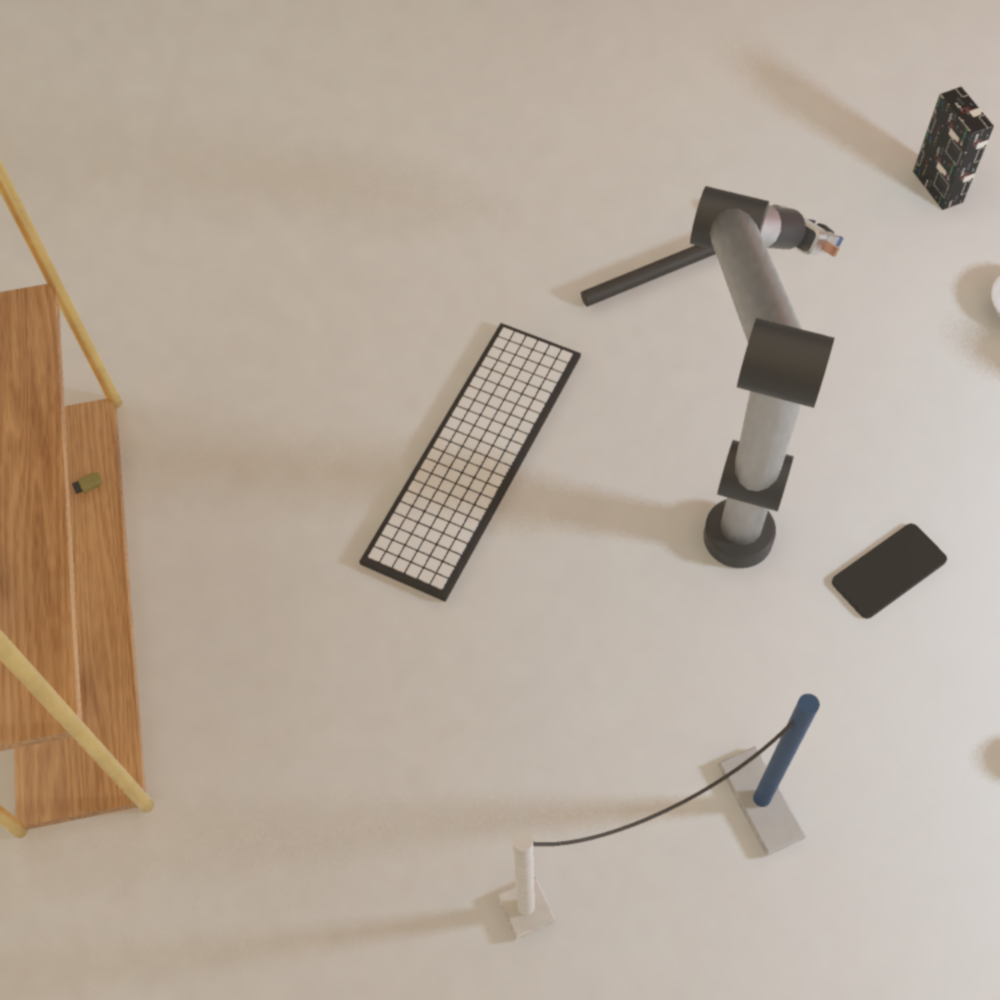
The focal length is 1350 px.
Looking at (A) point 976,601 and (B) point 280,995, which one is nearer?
(B) point 280,995

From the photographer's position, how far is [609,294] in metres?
2.006

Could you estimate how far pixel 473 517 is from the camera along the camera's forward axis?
183.3 cm

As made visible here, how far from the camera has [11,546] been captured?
1530mm

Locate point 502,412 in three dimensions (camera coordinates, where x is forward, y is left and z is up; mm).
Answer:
(1911, -4, 124)

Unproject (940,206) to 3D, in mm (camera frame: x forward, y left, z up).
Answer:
(2086, -681, 454)

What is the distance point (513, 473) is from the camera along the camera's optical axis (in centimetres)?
186.8

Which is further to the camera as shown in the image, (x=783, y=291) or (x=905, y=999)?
(x=905, y=999)

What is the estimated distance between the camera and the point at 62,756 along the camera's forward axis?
1686mm

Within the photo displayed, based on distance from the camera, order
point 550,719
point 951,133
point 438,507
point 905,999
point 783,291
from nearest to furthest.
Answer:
point 783,291 → point 905,999 → point 550,719 → point 438,507 → point 951,133

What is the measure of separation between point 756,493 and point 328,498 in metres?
0.596

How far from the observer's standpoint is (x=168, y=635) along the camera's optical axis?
1.779 m

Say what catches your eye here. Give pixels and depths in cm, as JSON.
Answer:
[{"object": "box", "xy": [952, 147], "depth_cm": 199.9}, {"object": "keyboard", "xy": [470, 462], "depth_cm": 187.6}]

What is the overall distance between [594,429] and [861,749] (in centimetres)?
56.9

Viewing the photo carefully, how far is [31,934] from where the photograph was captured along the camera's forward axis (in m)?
1.599

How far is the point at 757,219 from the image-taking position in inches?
62.07

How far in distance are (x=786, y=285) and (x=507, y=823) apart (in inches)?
35.98

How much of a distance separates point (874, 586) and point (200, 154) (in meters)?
1.256
